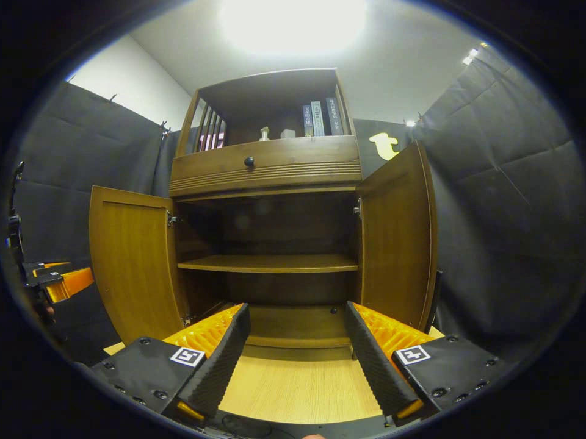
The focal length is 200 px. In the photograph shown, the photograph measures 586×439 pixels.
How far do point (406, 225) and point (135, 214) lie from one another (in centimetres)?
60.1

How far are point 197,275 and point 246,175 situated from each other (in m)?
0.456

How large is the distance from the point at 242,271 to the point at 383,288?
358 millimetres

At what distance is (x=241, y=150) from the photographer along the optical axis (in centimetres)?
51.5

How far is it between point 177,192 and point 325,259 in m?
0.527

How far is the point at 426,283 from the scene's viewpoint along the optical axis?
0.168m

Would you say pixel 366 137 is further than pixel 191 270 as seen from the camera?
Yes

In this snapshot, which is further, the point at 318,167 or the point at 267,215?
the point at 267,215

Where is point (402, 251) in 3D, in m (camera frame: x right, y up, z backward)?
(0.149, -0.049, -0.234)

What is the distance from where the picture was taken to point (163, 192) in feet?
3.751

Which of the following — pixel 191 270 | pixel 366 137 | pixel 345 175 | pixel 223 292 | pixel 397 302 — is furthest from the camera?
pixel 366 137

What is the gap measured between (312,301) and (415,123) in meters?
1.459

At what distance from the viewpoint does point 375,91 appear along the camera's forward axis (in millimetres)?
1167

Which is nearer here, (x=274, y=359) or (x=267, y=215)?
(x=274, y=359)

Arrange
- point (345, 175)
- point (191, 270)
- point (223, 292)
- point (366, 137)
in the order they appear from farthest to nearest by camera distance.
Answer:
1. point (366, 137)
2. point (223, 292)
3. point (191, 270)
4. point (345, 175)

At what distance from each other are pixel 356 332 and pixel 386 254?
0.714 feet

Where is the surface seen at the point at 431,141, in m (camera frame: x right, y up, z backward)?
(0.848, 0.557, -0.893)

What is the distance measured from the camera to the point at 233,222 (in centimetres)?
85.2

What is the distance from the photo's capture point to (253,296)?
0.846m

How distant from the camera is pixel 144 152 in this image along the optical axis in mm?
1072

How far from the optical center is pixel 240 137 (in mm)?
922

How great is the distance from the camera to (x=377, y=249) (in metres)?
0.327

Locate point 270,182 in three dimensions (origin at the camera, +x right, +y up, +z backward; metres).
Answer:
(-0.059, 0.109, -0.489)
